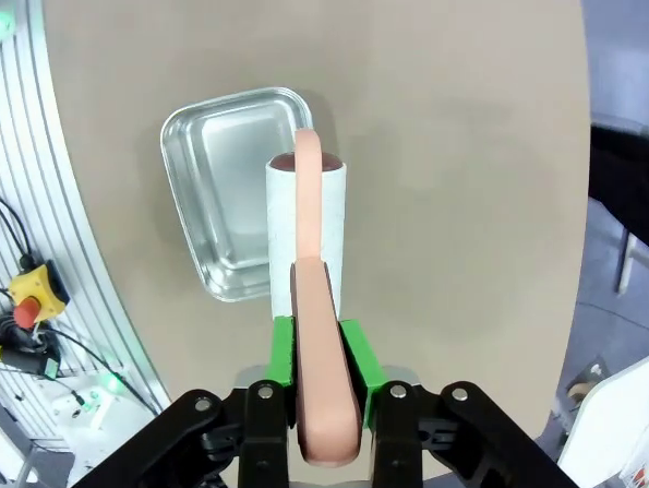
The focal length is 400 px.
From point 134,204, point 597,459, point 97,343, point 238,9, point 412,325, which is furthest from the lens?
point 597,459

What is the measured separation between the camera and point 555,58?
0.364 meters

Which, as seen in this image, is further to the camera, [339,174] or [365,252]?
[365,252]

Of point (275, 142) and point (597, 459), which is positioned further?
point (597, 459)

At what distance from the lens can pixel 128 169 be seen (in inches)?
14.27

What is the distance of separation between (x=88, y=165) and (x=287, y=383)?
0.358 meters

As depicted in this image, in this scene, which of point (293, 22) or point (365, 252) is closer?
point (293, 22)

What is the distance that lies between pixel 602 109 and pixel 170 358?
1715 mm

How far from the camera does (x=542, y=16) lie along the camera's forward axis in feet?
1.128

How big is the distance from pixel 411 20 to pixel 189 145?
25.0 centimetres

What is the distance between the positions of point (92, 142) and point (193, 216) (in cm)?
13.8

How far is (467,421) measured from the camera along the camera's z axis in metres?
0.093

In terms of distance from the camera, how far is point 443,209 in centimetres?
42.1

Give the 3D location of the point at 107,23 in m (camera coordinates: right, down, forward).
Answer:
(-0.212, -0.215, 0.302)

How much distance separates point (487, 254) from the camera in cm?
45.1

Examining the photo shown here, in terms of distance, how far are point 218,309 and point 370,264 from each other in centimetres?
17.9

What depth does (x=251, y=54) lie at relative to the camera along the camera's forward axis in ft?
1.102

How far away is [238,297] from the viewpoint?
36.7 centimetres

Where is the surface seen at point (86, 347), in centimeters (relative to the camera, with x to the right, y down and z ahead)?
(-42.7, 18.5, 60.3)

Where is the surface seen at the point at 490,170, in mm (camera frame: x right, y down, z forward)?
(185, -82, 409)

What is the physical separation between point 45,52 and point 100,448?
62.6 cm

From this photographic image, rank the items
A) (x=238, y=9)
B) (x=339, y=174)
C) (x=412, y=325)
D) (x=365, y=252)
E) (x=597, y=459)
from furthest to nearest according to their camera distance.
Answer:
(x=597, y=459) > (x=412, y=325) > (x=365, y=252) > (x=238, y=9) > (x=339, y=174)

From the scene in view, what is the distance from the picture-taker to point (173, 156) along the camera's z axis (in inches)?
12.81
